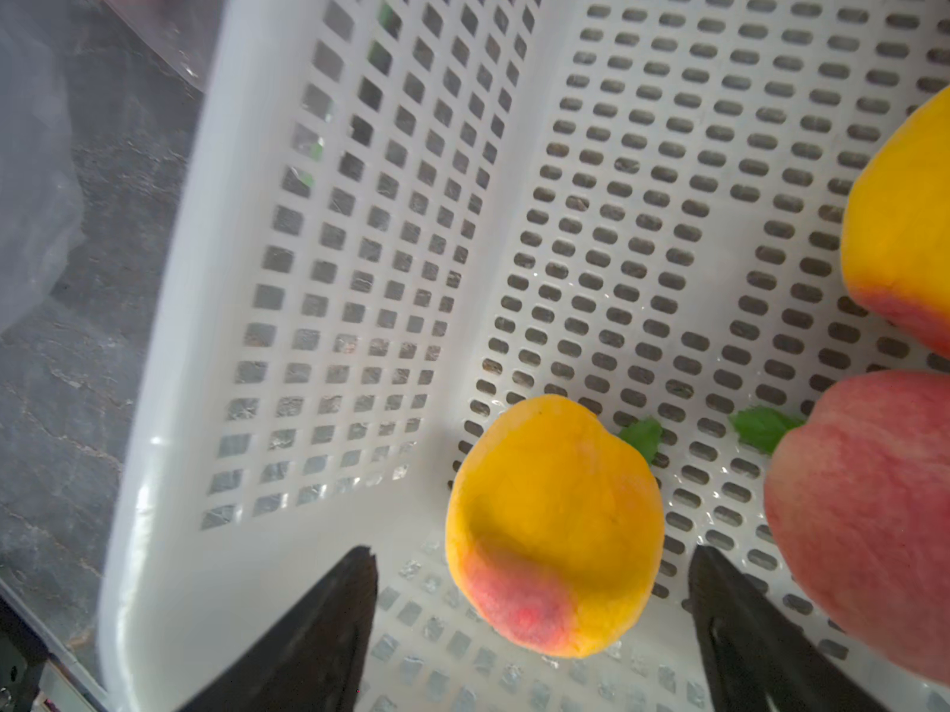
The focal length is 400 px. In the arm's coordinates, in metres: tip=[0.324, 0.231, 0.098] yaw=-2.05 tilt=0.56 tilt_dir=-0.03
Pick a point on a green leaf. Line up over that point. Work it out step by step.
Green leaf: pixel (761, 426)
Where the gripper would land: (544, 549)
Error right in the picture ~ 0.068 m
Error up in the picture ~ 0.026 m
Picture right, in the arm's axes = (cos(yaw), sin(yaw)) = (cos(-2.05), sin(-2.05)) = (-0.461, -0.887)
Picture up, in the arm's axes = (-sin(yaw), cos(yaw)) = (0.887, -0.461)
Move = error right * picture right + error up * picture up = 0.068 * (-0.461, -0.887) + 0.026 * (0.887, -0.461) = (-0.008, -0.072) m
New position = tip + move = (0.324, 0.231) + (-0.008, -0.072) = (0.316, 0.159) m
Distance to move = sqrt((-0.008)**2 + (-0.072)**2) = 0.072 m
Lined up before the move (within 0.02 m)? 0.072 >= 0.02, so no
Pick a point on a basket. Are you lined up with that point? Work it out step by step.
Basket: pixel (508, 201)
Where the gripper would land: (544, 549)
Error right in the picture ~ -0.032 m
Error up in the picture ~ 0.116 m
Picture right, in the arm's axes = (cos(yaw), sin(yaw)) = (cos(-2.05), sin(-2.05)) = (-0.461, -0.887)
Picture up, in the arm's axes = (-sin(yaw), cos(yaw)) = (0.887, -0.461)
Move = error right * picture right + error up * picture up = -0.032 * (-0.461, -0.887) + 0.116 * (0.887, -0.461) = (0.118, -0.025) m
New position = tip + move = (0.324, 0.231) + (0.118, -0.025) = (0.442, 0.206) m
Distance to move = sqrt(0.118**2 + (-0.025)**2) = 0.121 m
Lined up (within 0.02 m)? 0.121 >= 0.02, so no
